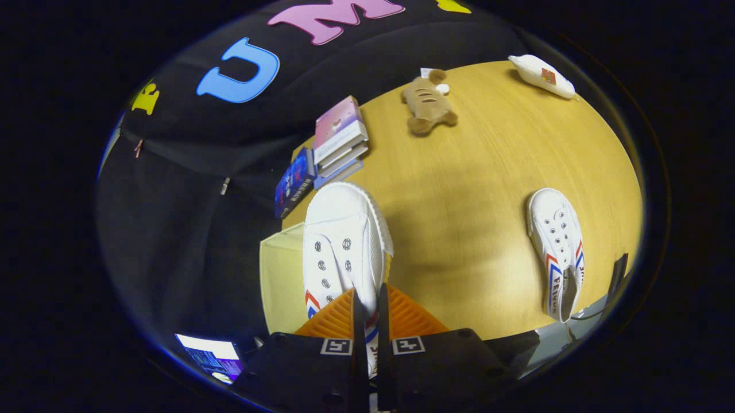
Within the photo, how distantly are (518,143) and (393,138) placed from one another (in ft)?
1.010

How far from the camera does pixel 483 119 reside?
311 mm

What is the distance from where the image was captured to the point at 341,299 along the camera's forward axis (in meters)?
0.119

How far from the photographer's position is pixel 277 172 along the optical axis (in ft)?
3.405

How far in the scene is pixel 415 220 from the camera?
361 millimetres

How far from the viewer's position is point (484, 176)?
0.294 metres

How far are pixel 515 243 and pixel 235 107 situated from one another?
1.033 metres

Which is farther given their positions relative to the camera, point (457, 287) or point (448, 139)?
point (448, 139)

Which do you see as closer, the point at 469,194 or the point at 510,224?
the point at 510,224

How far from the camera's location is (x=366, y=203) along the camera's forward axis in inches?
5.65

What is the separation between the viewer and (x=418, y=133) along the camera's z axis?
406 mm

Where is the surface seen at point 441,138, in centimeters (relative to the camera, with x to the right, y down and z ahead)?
(15.0, -19.0, 36.5)

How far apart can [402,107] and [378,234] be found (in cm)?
50.4

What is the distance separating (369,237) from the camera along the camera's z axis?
0.440 ft

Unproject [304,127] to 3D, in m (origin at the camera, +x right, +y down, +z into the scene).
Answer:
(-0.316, -0.456, 0.738)

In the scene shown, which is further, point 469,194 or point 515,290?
point 469,194

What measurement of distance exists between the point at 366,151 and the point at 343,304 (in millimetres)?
473

